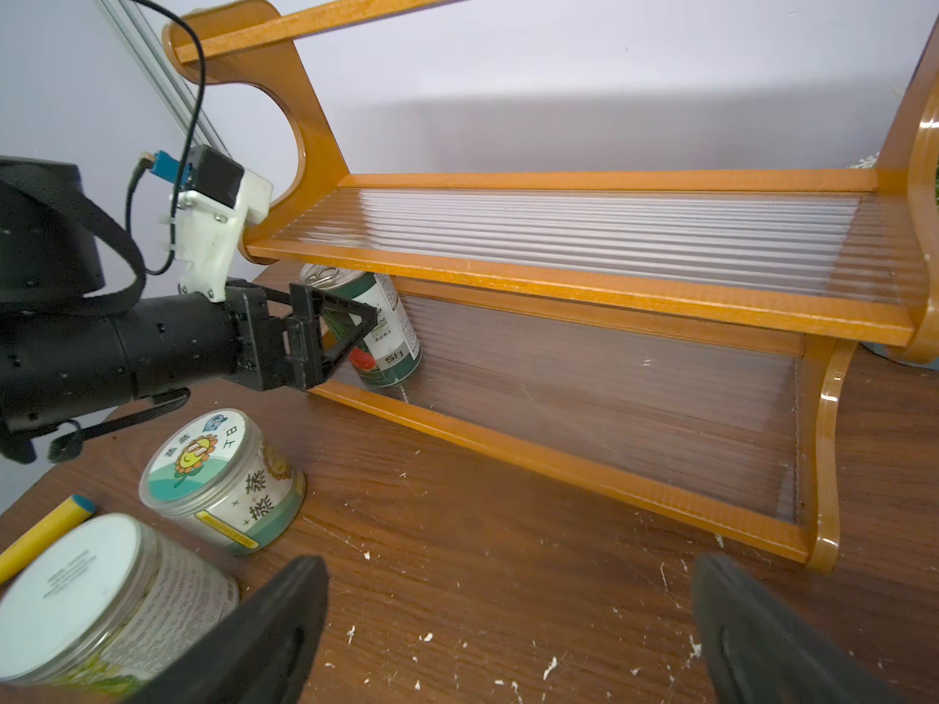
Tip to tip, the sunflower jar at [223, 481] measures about 11.5 centimetres.
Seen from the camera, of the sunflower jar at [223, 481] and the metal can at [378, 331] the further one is the metal can.
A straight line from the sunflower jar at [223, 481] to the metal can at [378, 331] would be 16.4 centimetres long.
